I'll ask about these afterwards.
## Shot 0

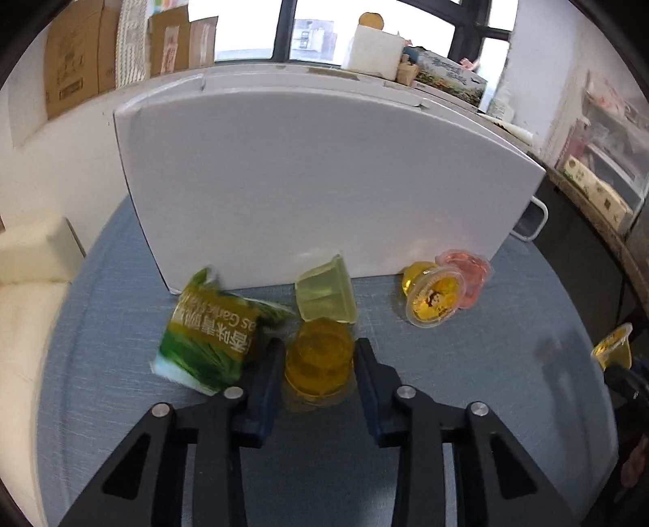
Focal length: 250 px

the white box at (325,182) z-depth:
4.4 inches
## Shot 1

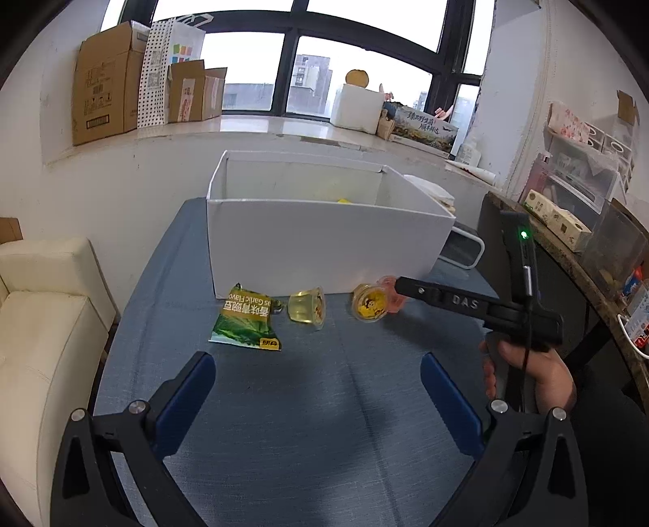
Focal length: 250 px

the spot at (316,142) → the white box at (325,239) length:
14.3 inches
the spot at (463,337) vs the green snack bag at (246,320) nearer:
The green snack bag at (246,320)
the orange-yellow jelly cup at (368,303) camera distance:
10.8 inches
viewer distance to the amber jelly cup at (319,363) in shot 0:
4.3 inches
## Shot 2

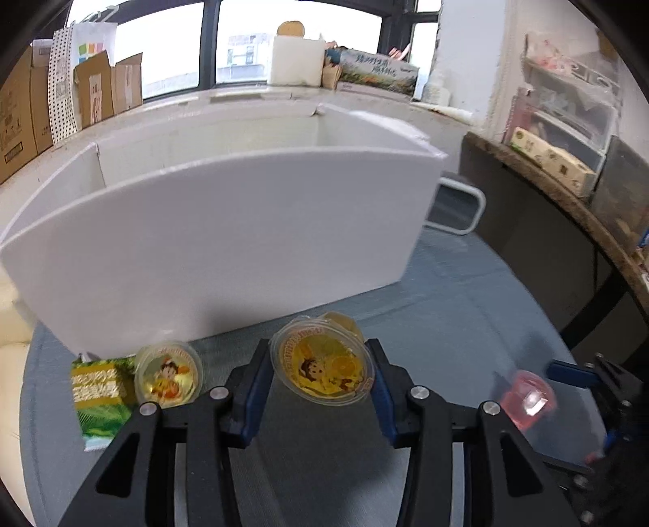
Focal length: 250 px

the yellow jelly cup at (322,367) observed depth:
3.9 inches
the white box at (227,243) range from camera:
4.5 inches
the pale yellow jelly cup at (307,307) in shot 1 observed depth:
9.9 inches
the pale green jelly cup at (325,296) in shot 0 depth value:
5.2 inches
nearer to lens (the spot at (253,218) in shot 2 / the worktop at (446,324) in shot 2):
The spot at (253,218) in shot 2
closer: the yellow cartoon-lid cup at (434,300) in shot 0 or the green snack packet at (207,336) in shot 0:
The green snack packet
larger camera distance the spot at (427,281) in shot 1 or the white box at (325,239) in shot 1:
The spot at (427,281) in shot 1
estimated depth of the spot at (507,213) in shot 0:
6.2 inches
